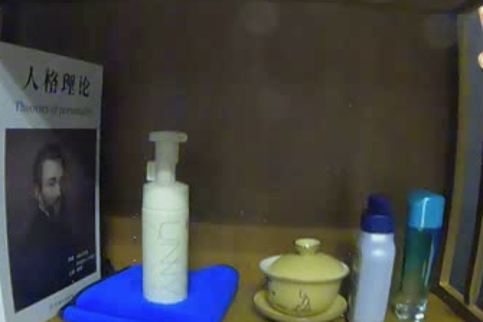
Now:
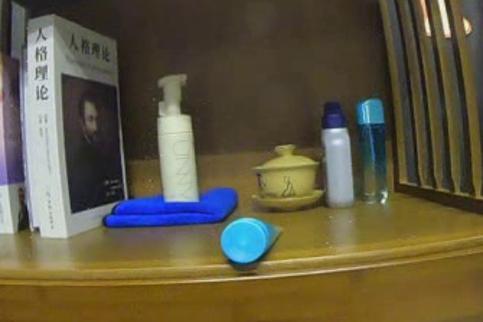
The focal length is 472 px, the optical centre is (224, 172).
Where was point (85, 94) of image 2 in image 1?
[45, 149]
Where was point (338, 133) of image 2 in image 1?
[380, 241]
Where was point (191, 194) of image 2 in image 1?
[176, 288]
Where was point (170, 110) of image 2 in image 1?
[162, 177]
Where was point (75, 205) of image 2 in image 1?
[20, 301]
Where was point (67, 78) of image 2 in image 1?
[15, 133]
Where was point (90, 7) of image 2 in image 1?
[84, 13]
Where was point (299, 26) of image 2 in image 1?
[350, 69]
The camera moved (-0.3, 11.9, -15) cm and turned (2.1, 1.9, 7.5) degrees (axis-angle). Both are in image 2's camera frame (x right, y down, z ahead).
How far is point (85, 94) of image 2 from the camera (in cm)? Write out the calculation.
In image 1: (45, 149)
Lens distortion: too large to triangulate
Depth by eye ≈ 53.6 cm
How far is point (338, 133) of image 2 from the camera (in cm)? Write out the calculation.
In image 1: (380, 241)
Lens distortion: too large to triangulate
Depth by eye ≈ 54.3 cm
